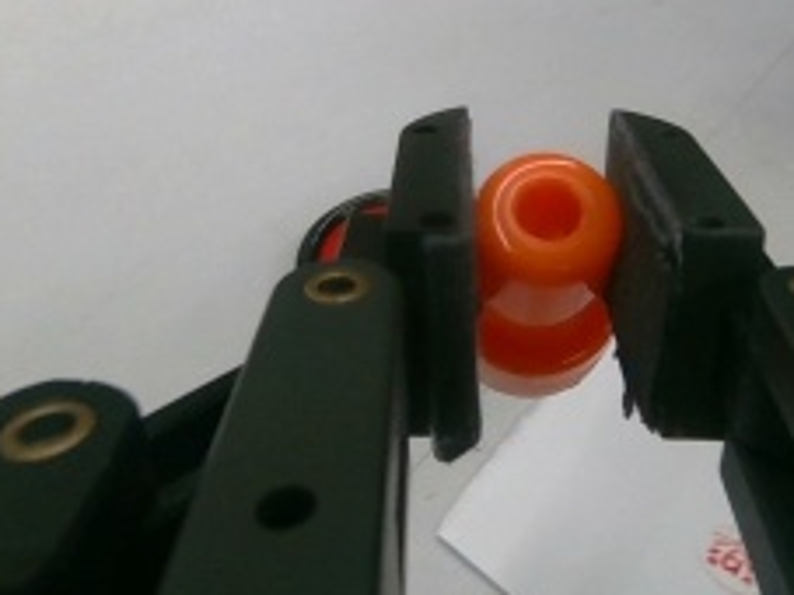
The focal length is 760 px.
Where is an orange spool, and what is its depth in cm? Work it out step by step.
Pixel: (543, 204)
Edge pixels: (549, 155), (549, 393)
Apparent size = 393 - 155 = 238 px
True size ~ 3.3 cm
Distance from the camera = focal length * true size / apparent size = 760 * 3.3 / 238 = 10.5 cm
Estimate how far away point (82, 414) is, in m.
0.06
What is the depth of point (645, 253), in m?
0.09
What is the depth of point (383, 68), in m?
0.33
